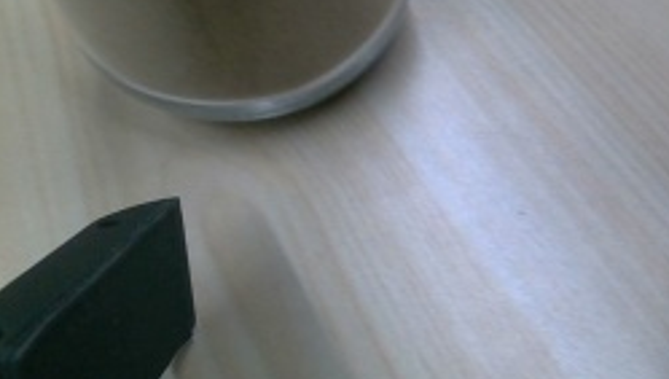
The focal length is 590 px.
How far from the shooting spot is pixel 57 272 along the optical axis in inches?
2.99

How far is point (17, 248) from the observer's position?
0.148 metres

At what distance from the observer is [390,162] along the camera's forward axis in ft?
0.472

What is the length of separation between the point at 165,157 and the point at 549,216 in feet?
0.315

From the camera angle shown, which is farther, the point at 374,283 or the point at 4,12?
the point at 4,12

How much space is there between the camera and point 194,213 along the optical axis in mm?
146

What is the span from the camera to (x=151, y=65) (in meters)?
0.139

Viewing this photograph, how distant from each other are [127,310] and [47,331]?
15 mm

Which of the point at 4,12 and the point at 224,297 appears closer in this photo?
the point at 224,297

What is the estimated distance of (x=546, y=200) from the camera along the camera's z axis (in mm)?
133

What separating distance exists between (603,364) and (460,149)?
0.059 metres

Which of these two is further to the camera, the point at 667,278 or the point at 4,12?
the point at 4,12

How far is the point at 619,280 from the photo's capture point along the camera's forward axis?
12.1 centimetres

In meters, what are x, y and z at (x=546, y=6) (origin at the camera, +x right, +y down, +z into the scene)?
(0.061, -0.052, 0.159)

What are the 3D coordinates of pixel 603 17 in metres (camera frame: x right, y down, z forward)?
(0.076, -0.049, 0.155)

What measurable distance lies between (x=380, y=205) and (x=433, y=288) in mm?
24

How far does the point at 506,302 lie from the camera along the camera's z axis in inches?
4.86

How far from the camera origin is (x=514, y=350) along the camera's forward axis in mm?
119

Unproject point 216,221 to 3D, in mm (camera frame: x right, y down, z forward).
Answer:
(-27, 8, 144)

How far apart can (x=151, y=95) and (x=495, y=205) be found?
3.42 inches

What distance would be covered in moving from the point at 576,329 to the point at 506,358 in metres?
0.016
